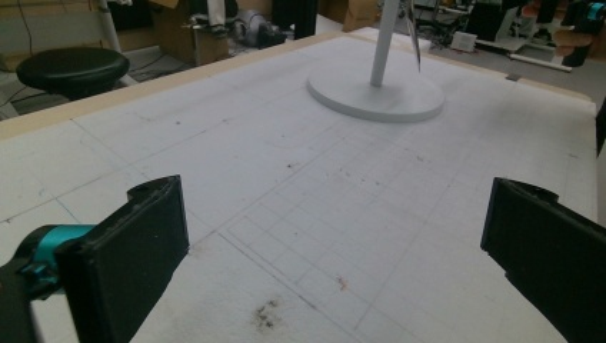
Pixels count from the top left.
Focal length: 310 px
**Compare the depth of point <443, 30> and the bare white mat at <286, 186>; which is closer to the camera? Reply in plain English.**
In the comparison between point <443, 30> and the bare white mat at <286, 186>, the closer to the camera is the bare white mat at <286, 186>.

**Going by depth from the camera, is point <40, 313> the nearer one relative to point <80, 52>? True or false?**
true

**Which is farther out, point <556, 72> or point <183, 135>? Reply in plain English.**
Given point <556, 72> and point <183, 135>, the farther one from the lens is point <556, 72>.

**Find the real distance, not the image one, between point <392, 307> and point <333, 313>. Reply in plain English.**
The segment joining point <392, 307> and point <333, 313> has a length of 1.6 inches.

